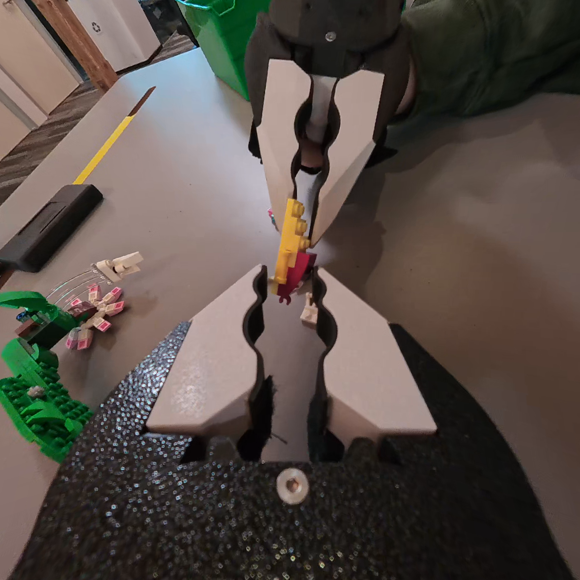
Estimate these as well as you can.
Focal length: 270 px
(1) how far is it the surface at (x=530, y=451) to the surface at (x=63, y=201)
Solution: 48.6 cm
(2) Now find how far the surface at (x=502, y=500) is from the surface at (x=576, y=180).
Solution: 23.1 cm
(3) Say whether the surface at (x=347, y=409) sits closer to the lens than the surface at (x=576, y=180) does. Answer yes or no.
Solution: yes
(4) Report the depth value at the surface at (x=502, y=500).
Solution: 5.1 cm
(5) What is the depth value of the surface at (x=420, y=38)?
Solution: 20.5 cm
(6) Camera-to-surface at (x=63, y=201) range?
Solution: 34.5 cm
(7) What is the distance between the camera and the surface at (x=530, y=451)?
Solution: 11.8 cm
(8) Say the depth of the surface at (x=166, y=389).
Solution: 7.1 cm
